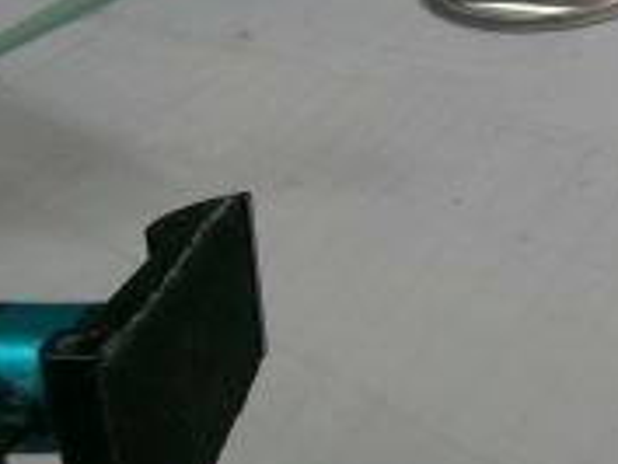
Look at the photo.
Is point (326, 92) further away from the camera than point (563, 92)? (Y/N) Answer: Y.
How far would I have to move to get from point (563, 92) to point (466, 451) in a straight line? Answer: Looks like 15.9 cm.
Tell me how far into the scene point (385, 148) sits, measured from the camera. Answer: Point (385, 148) sits about 29.6 cm away.
